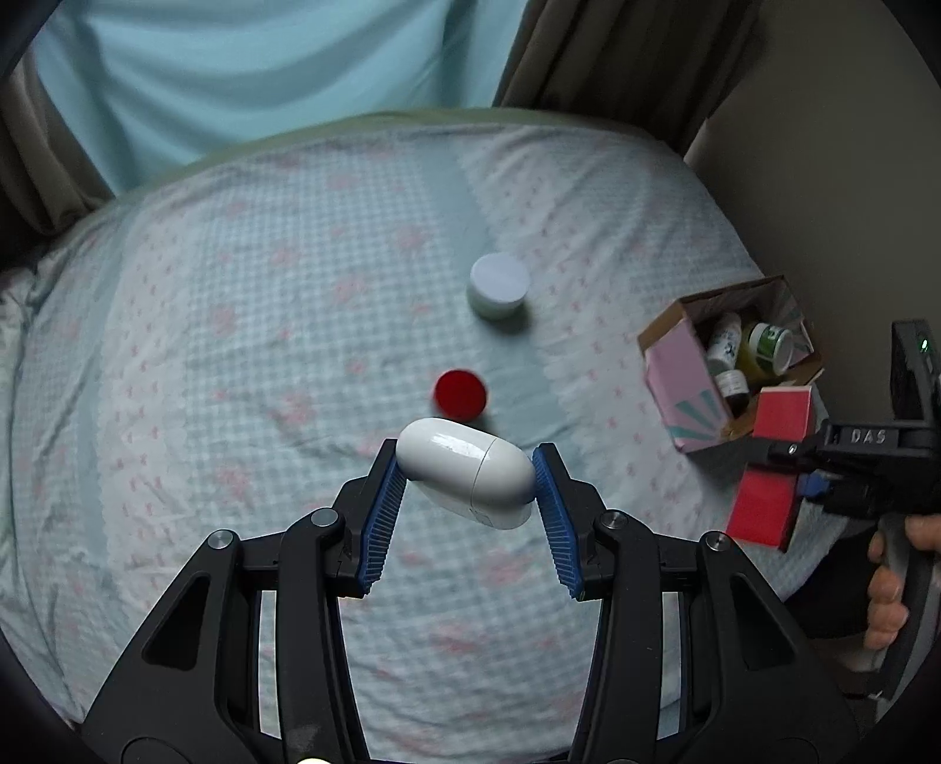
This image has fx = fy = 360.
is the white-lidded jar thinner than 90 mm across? Yep.
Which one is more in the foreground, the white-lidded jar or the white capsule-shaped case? The white capsule-shaped case.
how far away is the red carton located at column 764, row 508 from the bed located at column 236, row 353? 509 mm.
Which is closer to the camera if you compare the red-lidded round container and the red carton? The red carton.
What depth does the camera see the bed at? 356 mm.
